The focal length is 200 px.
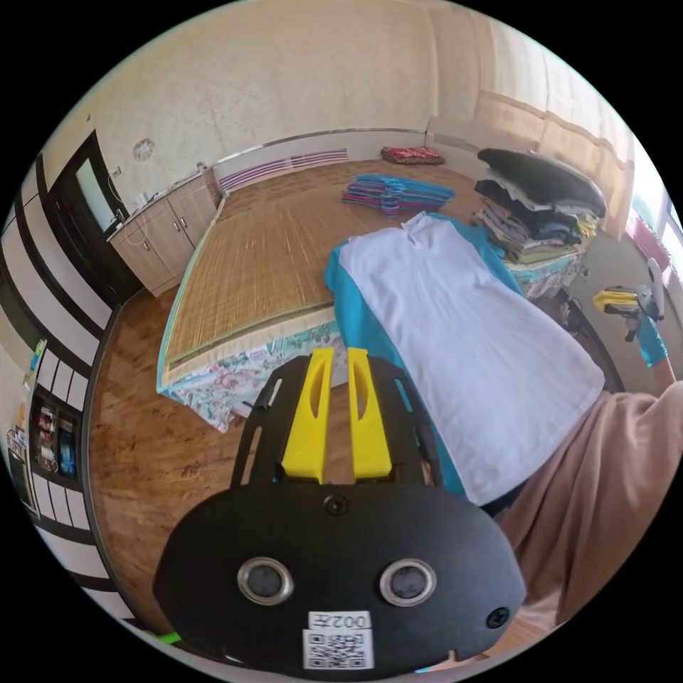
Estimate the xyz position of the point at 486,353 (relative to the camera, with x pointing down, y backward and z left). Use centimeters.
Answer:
(1.1, -33.6, -27.5)

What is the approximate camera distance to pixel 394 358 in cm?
34.8

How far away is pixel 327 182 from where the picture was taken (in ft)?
3.743

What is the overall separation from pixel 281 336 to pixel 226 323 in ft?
0.568

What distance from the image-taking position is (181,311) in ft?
1.778

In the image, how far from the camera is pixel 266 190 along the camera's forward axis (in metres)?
1.242

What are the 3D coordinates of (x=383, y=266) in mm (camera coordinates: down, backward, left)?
(-197, -461, -93)

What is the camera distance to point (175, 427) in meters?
0.894

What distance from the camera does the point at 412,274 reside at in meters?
0.472

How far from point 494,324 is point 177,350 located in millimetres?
823

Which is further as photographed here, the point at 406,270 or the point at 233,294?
the point at 233,294

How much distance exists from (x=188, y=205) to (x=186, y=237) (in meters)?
0.321

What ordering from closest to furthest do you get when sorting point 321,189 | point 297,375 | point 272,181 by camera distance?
point 297,375
point 321,189
point 272,181

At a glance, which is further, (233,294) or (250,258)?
(250,258)

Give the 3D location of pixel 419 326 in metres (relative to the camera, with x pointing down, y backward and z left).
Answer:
(-0.044, -0.401, -0.154)

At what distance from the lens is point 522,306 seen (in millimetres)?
369

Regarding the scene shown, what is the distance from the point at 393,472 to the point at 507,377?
35.4cm

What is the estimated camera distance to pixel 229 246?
742 millimetres

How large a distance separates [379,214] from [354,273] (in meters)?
0.506

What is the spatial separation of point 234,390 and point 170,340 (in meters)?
0.266

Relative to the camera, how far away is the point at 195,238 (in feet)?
4.631

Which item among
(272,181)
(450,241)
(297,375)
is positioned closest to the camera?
(297,375)

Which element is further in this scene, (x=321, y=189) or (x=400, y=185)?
(x=321, y=189)
